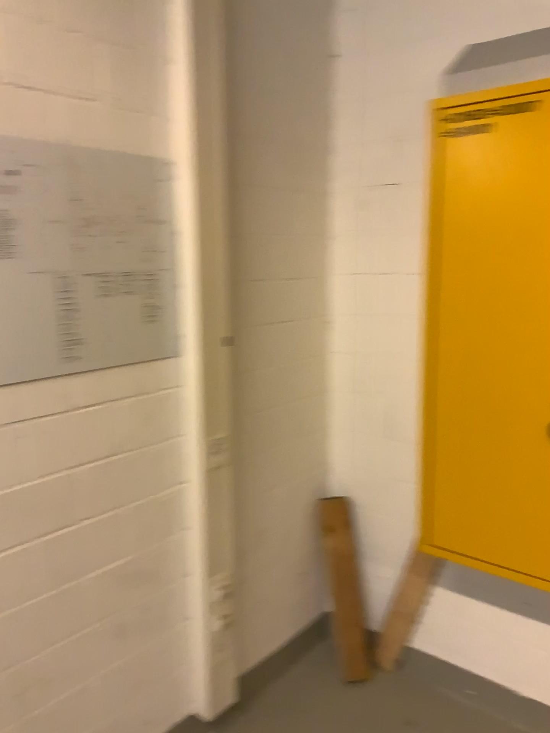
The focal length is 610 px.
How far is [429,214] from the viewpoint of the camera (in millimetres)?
1655

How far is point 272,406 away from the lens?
2262mm

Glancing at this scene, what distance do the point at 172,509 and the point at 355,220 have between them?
45.5 inches

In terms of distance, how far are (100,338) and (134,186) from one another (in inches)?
16.5

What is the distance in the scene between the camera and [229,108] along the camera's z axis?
6.38 ft

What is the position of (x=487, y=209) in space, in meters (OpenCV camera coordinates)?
(0.54, -0.38, 1.56)

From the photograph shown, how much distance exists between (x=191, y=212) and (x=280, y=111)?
643 millimetres

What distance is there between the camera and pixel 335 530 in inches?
92.1

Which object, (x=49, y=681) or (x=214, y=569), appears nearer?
(x=49, y=681)

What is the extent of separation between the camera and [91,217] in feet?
5.09

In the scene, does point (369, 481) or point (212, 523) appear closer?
point (212, 523)

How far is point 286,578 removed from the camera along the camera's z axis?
2428mm

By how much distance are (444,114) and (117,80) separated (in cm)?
85

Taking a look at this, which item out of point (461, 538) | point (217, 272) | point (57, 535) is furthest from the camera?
point (217, 272)

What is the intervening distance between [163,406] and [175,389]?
6cm

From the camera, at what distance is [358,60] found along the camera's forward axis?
206cm

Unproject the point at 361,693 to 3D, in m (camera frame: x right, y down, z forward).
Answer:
(0.32, 1.21, 2.21)

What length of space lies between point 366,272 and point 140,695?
1546 mm

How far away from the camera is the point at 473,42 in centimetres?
176

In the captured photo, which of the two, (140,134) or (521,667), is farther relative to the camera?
(521,667)

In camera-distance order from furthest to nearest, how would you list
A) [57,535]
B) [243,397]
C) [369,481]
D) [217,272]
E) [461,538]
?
[369,481]
[243,397]
[217,272]
[461,538]
[57,535]

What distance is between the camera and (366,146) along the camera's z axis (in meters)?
2.08

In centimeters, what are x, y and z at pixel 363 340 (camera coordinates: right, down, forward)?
(32, -6, 220)
